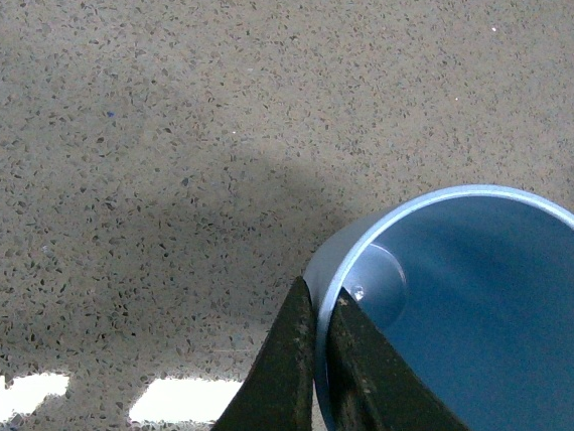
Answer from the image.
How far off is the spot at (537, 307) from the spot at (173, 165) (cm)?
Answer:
around 14.9 centimetres
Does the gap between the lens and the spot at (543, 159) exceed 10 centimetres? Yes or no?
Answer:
yes
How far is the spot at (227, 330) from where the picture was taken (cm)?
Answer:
around 18.1 centimetres
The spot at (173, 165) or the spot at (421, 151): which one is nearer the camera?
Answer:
the spot at (173, 165)
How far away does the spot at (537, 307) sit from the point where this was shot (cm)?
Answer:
around 11.9 centimetres
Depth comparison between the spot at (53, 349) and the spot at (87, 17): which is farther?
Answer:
the spot at (87, 17)
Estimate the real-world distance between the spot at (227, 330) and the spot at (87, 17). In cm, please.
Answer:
around 15.4 centimetres
